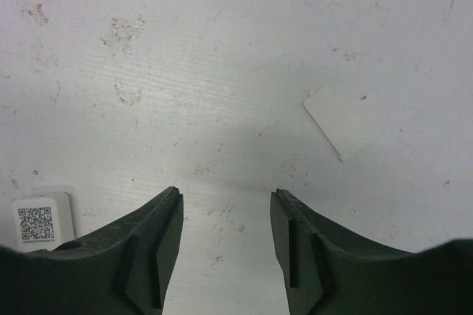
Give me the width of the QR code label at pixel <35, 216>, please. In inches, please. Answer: approximately 1.0 inches
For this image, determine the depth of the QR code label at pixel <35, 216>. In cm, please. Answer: approximately 22.1 centimeters
